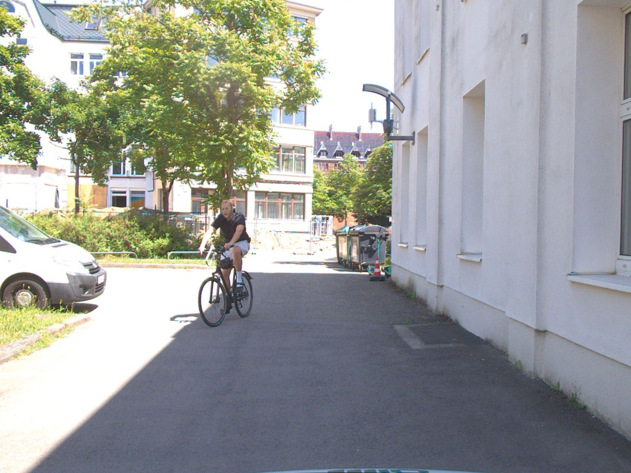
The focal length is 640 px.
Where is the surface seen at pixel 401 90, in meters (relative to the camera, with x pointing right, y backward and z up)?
(2.11, -15.50, 3.40)

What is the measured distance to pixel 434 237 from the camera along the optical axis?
11.0 metres

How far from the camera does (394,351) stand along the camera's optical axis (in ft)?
25.1

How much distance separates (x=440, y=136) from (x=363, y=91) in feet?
11.9

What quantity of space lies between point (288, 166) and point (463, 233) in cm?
5549

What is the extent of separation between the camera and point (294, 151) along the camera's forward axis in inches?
2341

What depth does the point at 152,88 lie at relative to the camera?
1032 inches

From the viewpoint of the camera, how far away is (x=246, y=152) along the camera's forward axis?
25.9 meters

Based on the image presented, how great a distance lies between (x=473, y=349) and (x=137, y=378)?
150 inches

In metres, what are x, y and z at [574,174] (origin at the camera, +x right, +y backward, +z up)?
(2.30, -5.56, 0.53)

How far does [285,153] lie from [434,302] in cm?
4891

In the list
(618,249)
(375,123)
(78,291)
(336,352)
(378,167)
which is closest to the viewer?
(618,249)

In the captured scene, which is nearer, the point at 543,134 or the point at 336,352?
the point at 543,134

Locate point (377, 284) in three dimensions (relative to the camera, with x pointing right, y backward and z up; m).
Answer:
(1.54, -15.79, -1.14)

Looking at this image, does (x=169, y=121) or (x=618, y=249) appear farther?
(x=169, y=121)

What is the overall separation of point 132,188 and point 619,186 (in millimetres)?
57233

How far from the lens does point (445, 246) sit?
34.5 ft

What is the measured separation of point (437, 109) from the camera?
1080 cm

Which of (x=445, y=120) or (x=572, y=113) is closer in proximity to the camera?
(x=572, y=113)

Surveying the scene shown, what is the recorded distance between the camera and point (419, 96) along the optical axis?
13.1 metres

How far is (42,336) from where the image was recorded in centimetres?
824

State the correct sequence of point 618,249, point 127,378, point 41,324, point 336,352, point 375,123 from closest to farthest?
point 618,249 → point 127,378 → point 336,352 → point 41,324 → point 375,123

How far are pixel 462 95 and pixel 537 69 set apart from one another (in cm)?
337
